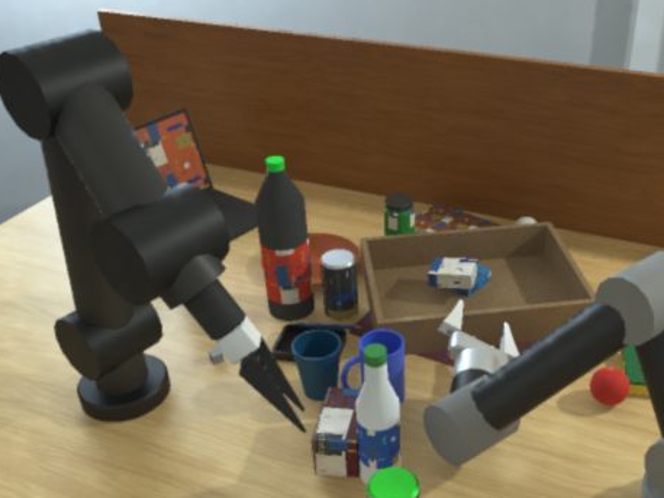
- Which would the camera see as farther away: the cup at (318,369) or the bottle at (377,416)?
= cup
- Say the depth of point (210,391). Give it in metres. Leave out the unit.
= 1.35
- From the camera, how far is the can at (339,284), in metres? Leave out the unit.
= 1.46
